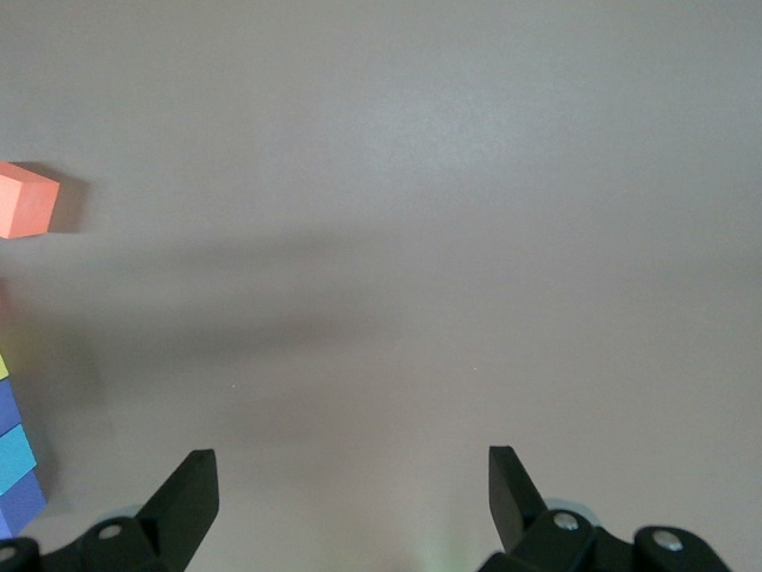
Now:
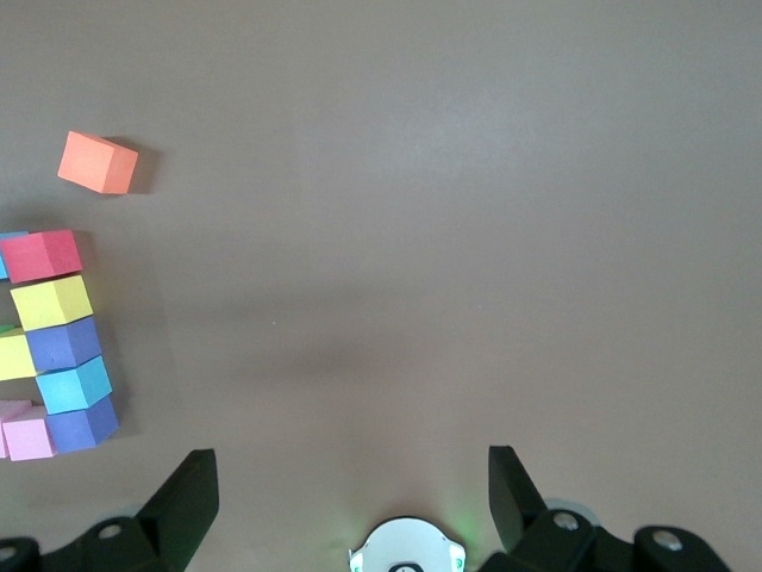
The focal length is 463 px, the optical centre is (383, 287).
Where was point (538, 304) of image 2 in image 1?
[539, 364]
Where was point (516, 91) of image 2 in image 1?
[523, 121]
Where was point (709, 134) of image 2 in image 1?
[738, 177]
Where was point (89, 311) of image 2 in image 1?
[5, 373]
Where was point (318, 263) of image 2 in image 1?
[285, 318]
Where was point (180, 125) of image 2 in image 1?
[113, 150]
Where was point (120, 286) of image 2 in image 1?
[43, 342]
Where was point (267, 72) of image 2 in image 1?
[222, 87]
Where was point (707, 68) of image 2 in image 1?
[742, 102]
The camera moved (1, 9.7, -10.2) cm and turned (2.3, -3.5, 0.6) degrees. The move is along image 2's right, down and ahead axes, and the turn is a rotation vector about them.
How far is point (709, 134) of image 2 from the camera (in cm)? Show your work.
Match in image 1: (738, 177)
Lens distortion: small
Corrected for the turn = (738, 177) rotated by (-2.3, 3.5, -0.6) degrees = (780, 187)
Parallax in x = 780 − 709 = 71 px
Pixels from centre = 780 − 383 = 397 px
Depth = (focal length × move right − pixels from centre × move ahead) ÷ parallax = (463 × 1 − 397 × (-10.2)) ÷ 71 = (463 − (-4049.4)) ÷ 71 = 4512.4 ÷ 71 = 63.6 cm
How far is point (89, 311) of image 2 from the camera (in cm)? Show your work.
Match in image 1: (5, 373)
Lens distortion: small
Corrected for the turn = (5, 373) rotated by (-2.3, 3.5, -0.6) degrees = (48, 392)
Parallax in y = 392 − 311 = 81 px
Pixels from centre = 392 − 287 = 105 px
Depth = (focal length × move down − pixels from centre × move ahead) ÷ parallax = (463 × 9.7 − 105 × (-10.2)) ÷ 81 = (4491.1 − (-1071)) ÷ 81 = 5562.1 ÷ 81 = 68.7 cm
